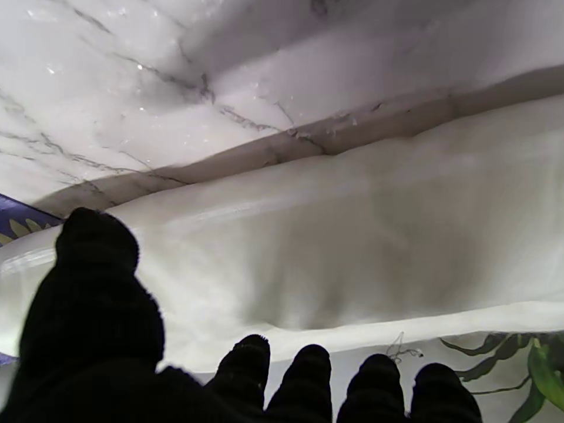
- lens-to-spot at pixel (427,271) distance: 5.3 inches
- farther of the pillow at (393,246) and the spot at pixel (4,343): The spot at pixel (4,343)
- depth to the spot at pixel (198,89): 5.2 inches
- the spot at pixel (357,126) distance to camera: 6.1 inches
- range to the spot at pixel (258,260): 5.7 inches
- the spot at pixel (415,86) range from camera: 5.4 inches
